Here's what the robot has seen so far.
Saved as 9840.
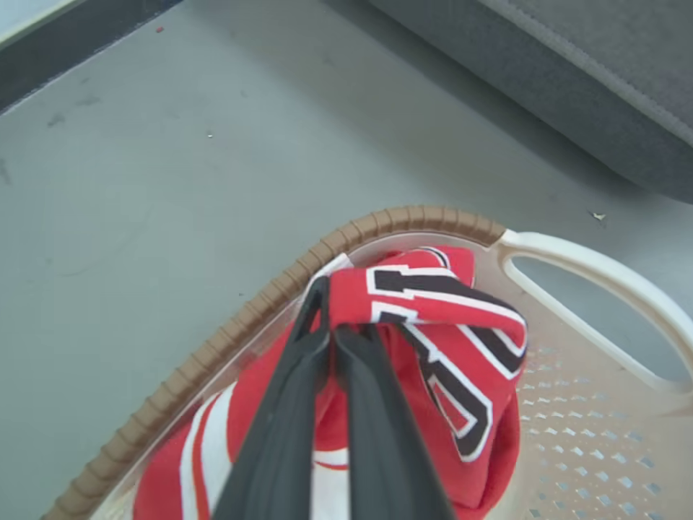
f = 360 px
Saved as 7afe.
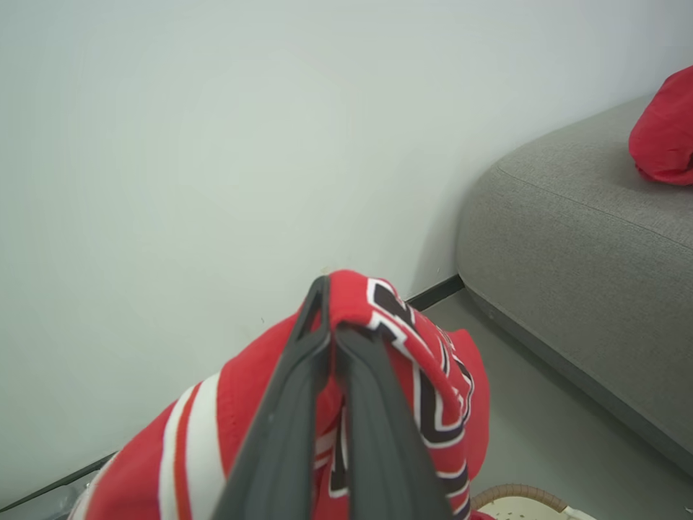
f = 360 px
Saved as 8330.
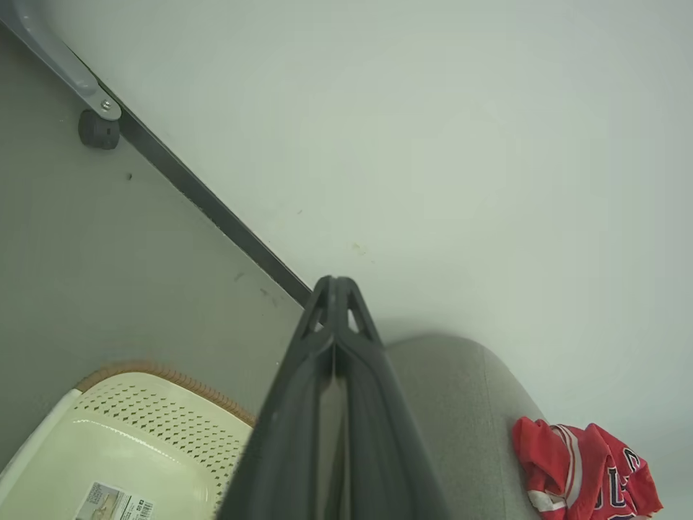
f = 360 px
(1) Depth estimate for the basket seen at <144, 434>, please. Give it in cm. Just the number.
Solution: 37.9
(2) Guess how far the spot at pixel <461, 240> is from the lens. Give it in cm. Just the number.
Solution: 60.5
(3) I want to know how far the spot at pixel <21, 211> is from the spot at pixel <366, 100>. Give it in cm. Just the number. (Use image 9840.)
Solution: 31.7
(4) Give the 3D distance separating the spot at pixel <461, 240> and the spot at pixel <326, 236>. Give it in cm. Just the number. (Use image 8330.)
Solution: 23.5
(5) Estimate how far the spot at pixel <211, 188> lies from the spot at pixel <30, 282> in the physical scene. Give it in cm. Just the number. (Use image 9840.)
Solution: 15.5
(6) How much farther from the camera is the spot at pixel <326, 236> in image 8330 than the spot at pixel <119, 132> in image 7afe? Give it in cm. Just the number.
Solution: 31.8
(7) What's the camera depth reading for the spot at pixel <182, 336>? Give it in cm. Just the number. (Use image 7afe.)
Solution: 48.4
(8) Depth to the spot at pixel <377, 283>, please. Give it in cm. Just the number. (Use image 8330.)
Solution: 70.1
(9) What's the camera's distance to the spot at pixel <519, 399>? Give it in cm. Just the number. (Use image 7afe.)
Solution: 56.7
